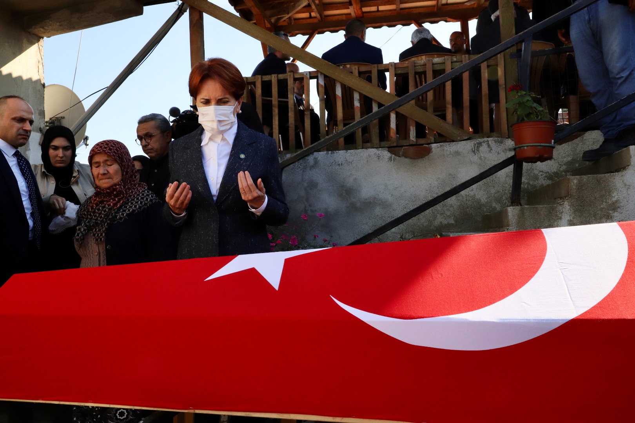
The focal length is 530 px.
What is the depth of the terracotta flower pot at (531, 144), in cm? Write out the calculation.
Endpoints: (513, 133), (555, 133)
True size ≈ 28.5 cm
Apparent size = 555 - 513 = 42 px
Depth = focal length · true size / apparent size = 530 · 28.5 / 42 = 359.6 cm
